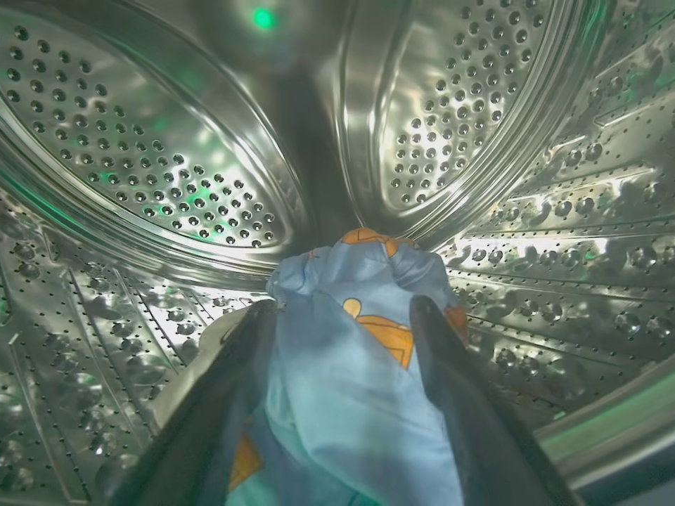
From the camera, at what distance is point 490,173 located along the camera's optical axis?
0.933 feet

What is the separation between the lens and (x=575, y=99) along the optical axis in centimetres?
23.7

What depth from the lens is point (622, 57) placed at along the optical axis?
206 millimetres

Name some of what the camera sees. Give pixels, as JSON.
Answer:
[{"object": "light blue clothes", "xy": [339, 393]}, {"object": "steel perforated drum", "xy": [114, 175]}]

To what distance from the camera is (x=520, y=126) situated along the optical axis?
0.867 feet

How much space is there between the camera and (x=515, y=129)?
10.49 inches

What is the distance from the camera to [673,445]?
0.291 ft

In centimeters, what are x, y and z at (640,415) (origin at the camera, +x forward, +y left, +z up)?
(10.2, -9.6, -5.2)

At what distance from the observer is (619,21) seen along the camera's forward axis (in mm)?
200

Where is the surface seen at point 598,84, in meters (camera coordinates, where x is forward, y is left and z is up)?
(0.223, -0.181, 0.117)

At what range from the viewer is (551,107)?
0.25m
